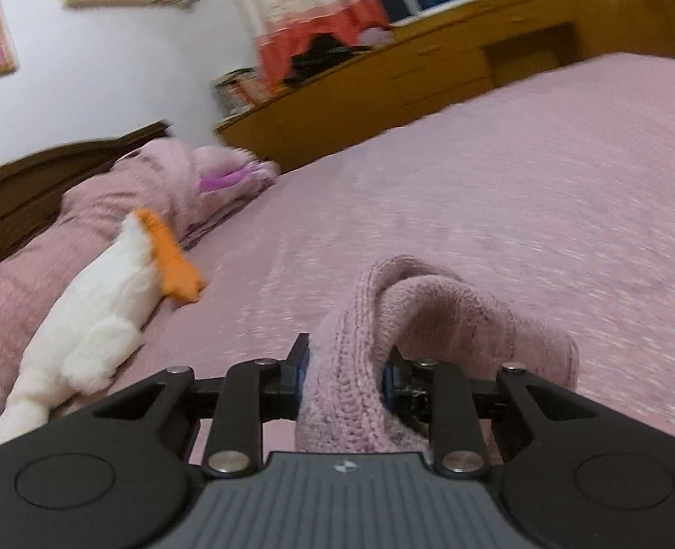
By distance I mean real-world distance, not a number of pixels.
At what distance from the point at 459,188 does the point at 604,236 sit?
1.132 ft

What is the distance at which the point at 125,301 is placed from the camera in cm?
77.8

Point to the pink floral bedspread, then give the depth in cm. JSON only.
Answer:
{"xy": [561, 216], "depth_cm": 46.1}

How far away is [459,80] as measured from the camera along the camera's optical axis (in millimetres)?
2132

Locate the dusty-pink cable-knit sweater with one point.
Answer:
[349, 385]

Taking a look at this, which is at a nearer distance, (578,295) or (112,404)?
(112,404)

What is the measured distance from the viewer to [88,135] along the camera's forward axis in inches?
63.66

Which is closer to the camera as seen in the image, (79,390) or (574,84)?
(79,390)

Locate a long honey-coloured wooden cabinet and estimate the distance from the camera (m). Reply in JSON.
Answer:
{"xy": [428, 78], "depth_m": 2.159}

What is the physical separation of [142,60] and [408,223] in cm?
230.7

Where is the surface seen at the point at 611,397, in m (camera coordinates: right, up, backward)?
(0.199, -0.095, -0.229)

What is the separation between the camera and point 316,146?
2500 millimetres

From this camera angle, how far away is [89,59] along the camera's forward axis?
163.5cm

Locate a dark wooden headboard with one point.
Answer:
(4, 200)

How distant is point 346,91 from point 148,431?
8.245 feet

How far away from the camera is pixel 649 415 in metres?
0.197

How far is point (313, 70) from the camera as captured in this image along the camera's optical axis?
2.309 meters

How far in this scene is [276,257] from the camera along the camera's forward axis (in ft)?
2.733

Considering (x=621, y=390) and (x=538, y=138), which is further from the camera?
(x=538, y=138)

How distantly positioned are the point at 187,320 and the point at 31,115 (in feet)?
4.833

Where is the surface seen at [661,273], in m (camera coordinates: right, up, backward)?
(0.316, -0.006, -0.289)
